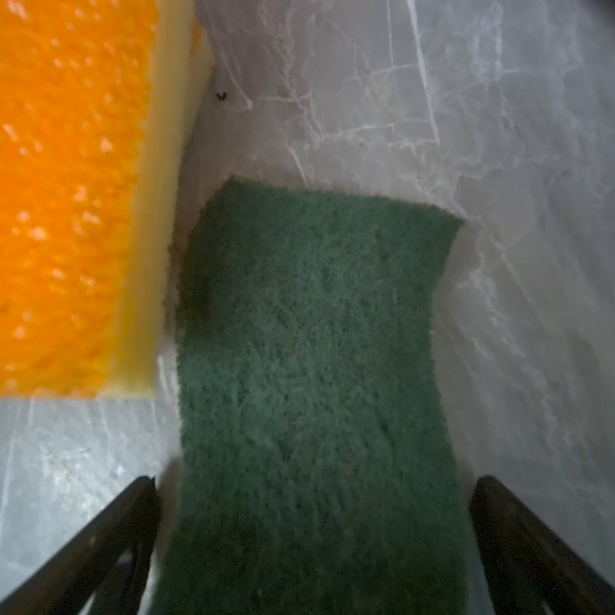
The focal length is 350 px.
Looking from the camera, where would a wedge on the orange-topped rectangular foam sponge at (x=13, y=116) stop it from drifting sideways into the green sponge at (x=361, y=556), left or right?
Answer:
Right.
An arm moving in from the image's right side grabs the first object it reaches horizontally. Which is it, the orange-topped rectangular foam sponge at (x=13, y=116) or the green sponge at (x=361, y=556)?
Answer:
The green sponge.
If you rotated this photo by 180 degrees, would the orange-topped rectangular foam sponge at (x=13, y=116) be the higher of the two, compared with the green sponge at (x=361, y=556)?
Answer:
No.
